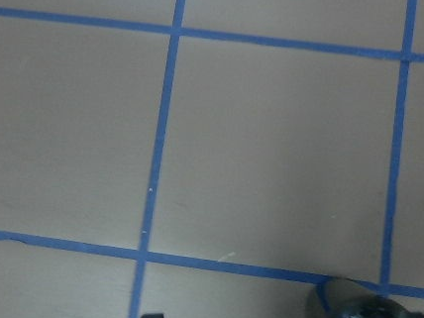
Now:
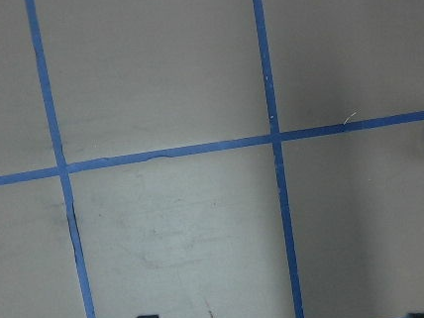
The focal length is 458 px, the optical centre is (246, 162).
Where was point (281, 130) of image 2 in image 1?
[150, 249]
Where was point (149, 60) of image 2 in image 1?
[40, 140]
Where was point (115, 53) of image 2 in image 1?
[10, 124]
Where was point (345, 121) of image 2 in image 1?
[220, 259]
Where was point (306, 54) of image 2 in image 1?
[198, 178]
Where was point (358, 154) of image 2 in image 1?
[225, 300]
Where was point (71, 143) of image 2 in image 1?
out of view
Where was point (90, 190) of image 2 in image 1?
out of view
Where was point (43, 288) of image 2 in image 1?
out of view
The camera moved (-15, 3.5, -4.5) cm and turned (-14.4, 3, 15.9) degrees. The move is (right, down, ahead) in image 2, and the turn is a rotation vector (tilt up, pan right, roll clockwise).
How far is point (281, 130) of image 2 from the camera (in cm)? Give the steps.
In image 1: (150, 249)
Lens distortion: small
Without the rotation = (150, 249) rotated by (14.4, -3, -15.9) degrees = (139, 161)
Parallax in x = 139 − 281 = -142 px
Pixels from centre = 139 − 246 = -107 px
Depth = (focal length × move right − pixels from centre × move ahead) / parallax = (458 × (-15) − (-107) × (-4.5)) / (-142) = (-6870 − 481.5) / (-142) = -7351.5 / (-142) = 51.8 cm
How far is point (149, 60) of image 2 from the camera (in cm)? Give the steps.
In image 1: (40, 140)
Lens distortion: small
Without the rotation = (40, 140) rotated by (14.4, -3, -15.9) degrees = (-10, 86)
Parallax in x = -10 − 149 = -159 px
Pixels from centre = -10 − 246 = -256 px
Depth = (focal length × move right − pixels from centre × move ahead) / parallax = (458 × (-15) − (-256) × (-4.5)) / (-159) = (-6870 − 1152) / (-159) = -8022 / (-159) = 50.5 cm
